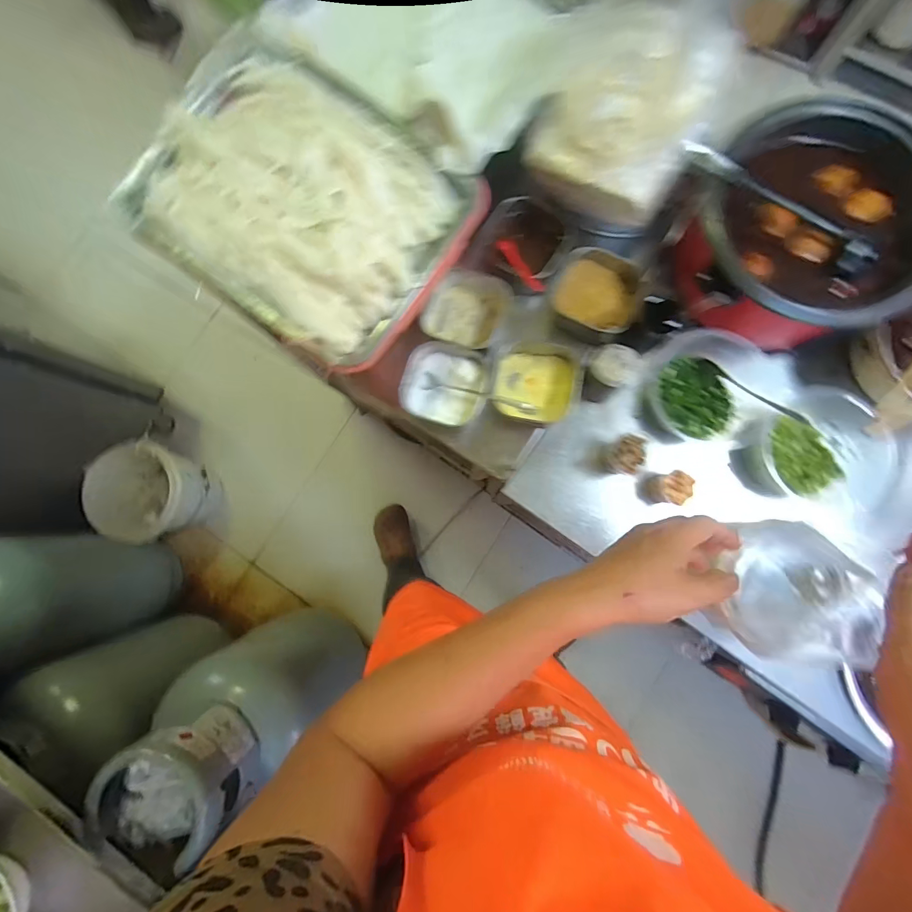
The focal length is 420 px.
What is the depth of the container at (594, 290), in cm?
57.1
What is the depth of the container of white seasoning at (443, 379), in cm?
56.3
